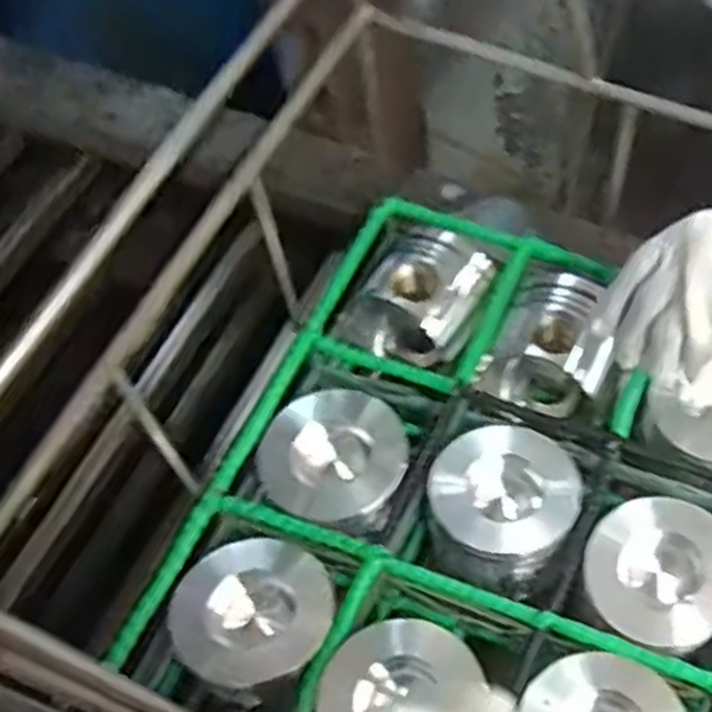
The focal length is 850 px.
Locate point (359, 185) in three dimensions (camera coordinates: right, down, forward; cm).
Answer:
(1.0, -16.4, 92.1)

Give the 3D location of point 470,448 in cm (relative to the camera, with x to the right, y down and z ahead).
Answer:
(8.8, 7.1, 64.0)

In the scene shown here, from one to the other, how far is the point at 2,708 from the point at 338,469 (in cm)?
29.8

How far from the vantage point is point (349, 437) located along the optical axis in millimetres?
670

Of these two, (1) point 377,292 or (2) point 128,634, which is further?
(1) point 377,292

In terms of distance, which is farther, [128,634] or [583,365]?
[583,365]

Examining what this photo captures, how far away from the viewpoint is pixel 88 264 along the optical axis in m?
0.481

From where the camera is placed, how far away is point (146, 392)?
2.811 feet

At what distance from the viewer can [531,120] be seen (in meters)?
1.354

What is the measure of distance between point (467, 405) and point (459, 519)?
4.39 inches

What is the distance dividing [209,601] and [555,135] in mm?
986

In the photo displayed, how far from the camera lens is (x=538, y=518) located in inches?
24.04

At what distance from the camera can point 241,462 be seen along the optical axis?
66.1 cm

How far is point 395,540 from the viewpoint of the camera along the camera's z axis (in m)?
0.657

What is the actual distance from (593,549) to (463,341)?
21.9cm

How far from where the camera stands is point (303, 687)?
55.4 centimetres

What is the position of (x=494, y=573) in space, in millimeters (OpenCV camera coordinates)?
(106, 167, 629)

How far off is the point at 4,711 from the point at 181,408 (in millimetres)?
378

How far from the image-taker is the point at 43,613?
33.89 inches

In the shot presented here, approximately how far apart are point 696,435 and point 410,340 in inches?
10.73

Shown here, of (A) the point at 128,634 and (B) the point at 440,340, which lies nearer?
(A) the point at 128,634
